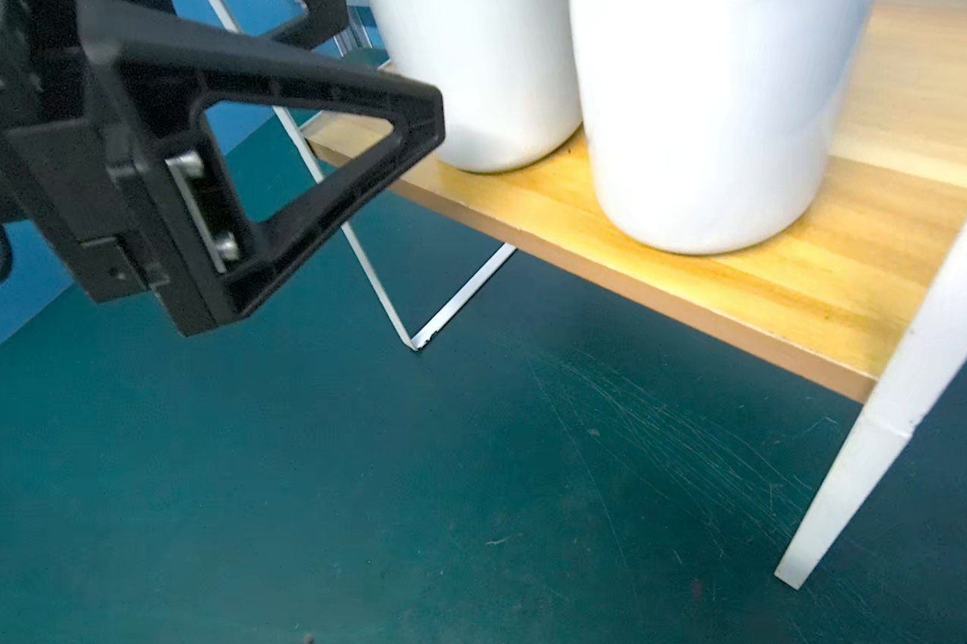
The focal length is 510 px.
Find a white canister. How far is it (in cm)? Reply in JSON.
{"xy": [714, 52], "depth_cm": 11.8}
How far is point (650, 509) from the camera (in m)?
0.295
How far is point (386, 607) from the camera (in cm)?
29.3
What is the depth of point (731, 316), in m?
0.154
